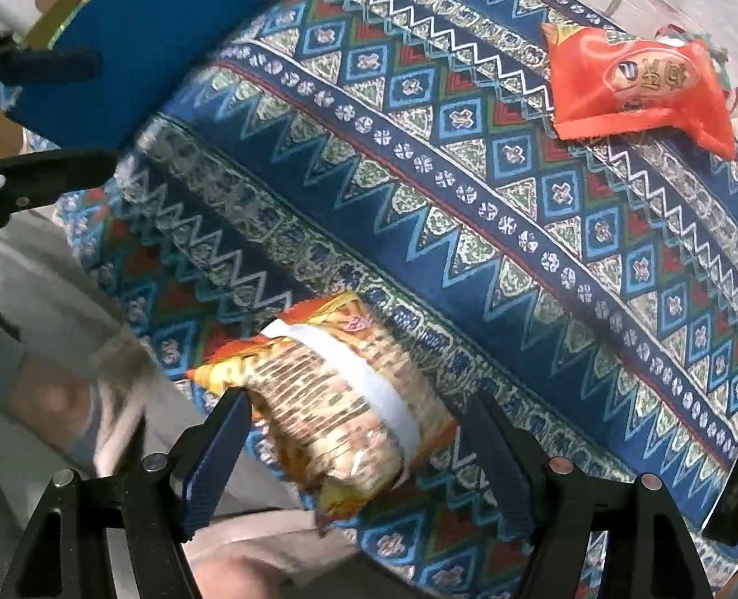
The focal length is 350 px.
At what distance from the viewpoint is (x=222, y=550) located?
23.6 centimetres

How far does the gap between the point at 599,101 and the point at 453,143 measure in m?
0.101

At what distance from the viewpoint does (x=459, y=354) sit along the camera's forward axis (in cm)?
16.4

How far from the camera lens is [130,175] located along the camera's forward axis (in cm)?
17.4

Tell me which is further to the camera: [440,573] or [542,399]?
[542,399]

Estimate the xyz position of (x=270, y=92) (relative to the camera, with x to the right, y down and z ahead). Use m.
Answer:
(-0.059, -0.127, 0.178)

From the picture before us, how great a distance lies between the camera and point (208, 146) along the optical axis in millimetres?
176

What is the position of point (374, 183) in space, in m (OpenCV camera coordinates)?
(0.003, -0.062, 0.178)

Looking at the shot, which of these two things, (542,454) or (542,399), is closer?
(542,454)

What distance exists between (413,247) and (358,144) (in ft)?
0.219

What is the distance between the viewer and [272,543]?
252 mm

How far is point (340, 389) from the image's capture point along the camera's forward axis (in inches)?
4.23

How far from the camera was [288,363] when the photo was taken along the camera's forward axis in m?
0.111

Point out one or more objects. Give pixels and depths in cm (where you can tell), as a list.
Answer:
- orange snack bag [641,90]
- patterned blue tablecloth [484,213]: 17.4 cm

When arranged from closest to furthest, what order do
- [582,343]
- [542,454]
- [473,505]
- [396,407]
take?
[542,454] → [396,407] → [473,505] → [582,343]

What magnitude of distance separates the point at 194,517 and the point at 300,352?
2.56 inches

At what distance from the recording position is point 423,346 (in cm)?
16.4

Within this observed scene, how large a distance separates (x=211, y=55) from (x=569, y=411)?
0.341 m
